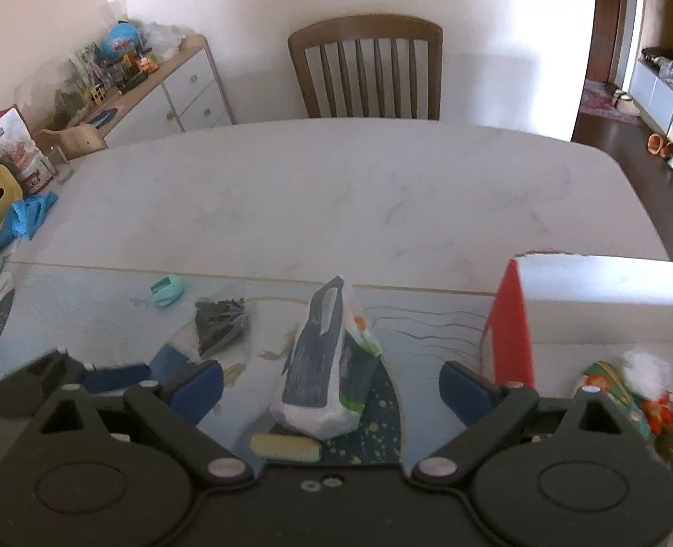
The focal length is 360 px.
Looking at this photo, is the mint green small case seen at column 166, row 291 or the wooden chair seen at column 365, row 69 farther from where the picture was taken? That's the wooden chair.
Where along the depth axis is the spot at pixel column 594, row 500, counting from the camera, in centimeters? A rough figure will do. I'd estimate 4cm.
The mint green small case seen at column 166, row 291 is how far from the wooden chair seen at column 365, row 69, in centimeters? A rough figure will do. It comes to 96cm.
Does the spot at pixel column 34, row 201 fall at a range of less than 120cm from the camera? yes
